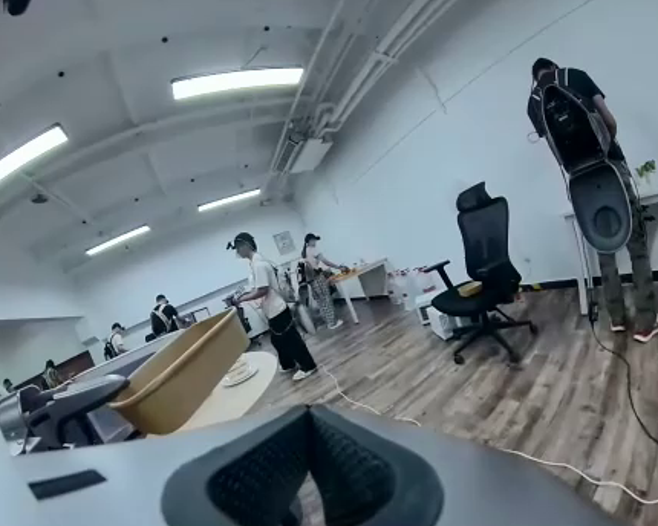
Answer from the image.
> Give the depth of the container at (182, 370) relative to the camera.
About 0.17 m.
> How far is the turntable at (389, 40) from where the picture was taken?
No turntable in view.
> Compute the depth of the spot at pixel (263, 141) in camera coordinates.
About 3.75 m.
